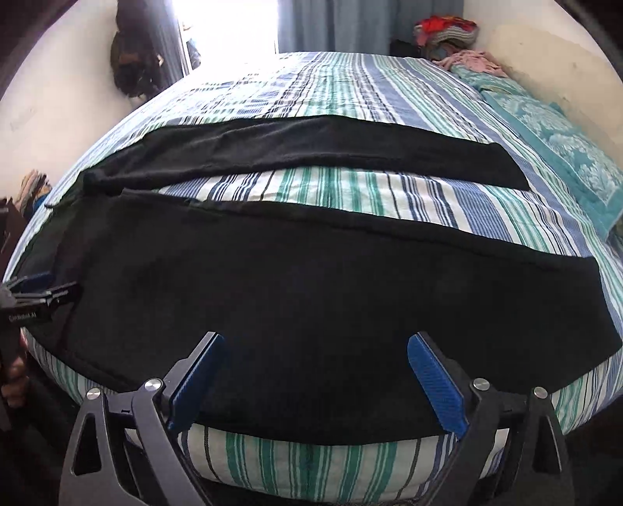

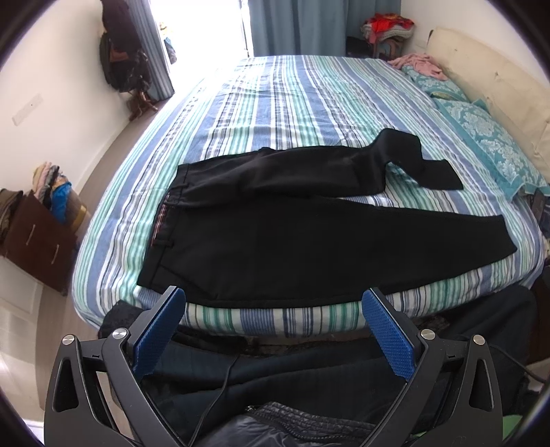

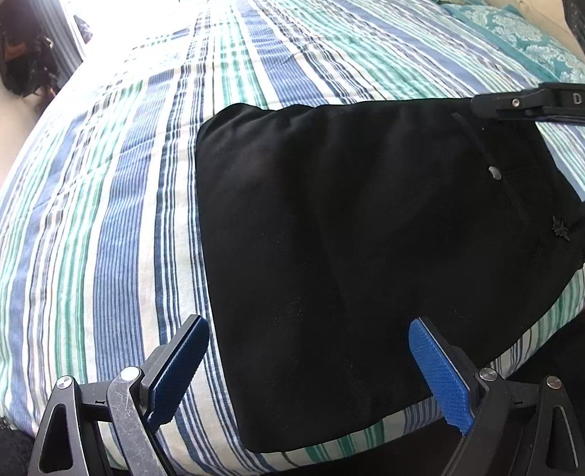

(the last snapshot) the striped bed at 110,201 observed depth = 23.1 cm
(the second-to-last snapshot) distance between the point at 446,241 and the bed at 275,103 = 73.6 cm
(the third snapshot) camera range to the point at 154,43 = 52.3 cm
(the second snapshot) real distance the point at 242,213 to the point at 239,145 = 27.1 cm
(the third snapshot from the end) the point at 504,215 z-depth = 18.9 cm
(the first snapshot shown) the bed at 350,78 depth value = 54.3 cm
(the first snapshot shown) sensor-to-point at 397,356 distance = 11.6 cm
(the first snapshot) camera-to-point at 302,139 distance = 27.6 cm
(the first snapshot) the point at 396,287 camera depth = 13.9 cm
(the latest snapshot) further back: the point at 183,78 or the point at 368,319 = The point at 183,78
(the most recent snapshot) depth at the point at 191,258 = 18.2 cm
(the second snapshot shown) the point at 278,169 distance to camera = 44.9 cm
